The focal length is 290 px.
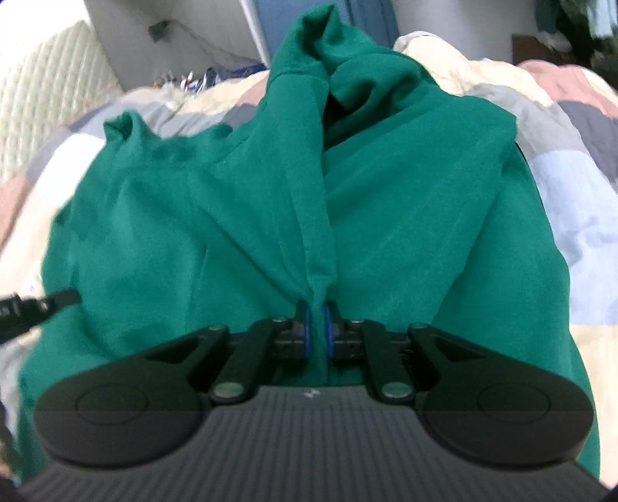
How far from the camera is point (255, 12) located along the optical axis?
1016 millimetres

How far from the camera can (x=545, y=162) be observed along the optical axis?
19.2 cm

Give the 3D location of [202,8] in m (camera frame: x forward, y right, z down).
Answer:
(0.958, -0.539, -1.113)

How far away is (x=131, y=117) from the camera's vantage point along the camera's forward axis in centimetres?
35.2

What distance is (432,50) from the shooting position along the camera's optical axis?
419 millimetres

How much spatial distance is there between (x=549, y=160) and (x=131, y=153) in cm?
47.8

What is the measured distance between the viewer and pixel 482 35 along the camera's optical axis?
1479mm

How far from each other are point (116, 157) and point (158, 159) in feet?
0.298

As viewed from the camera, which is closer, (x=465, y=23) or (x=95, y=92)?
(x=95, y=92)

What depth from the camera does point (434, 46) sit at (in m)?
0.413

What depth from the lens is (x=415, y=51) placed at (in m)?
0.457

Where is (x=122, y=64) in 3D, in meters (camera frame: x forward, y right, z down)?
(0.833, -0.816, -0.741)

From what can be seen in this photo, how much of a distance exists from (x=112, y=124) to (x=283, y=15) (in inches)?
42.56

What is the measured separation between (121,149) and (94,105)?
746 mm

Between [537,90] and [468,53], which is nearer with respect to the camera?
[537,90]

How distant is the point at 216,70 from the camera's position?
1.208 metres
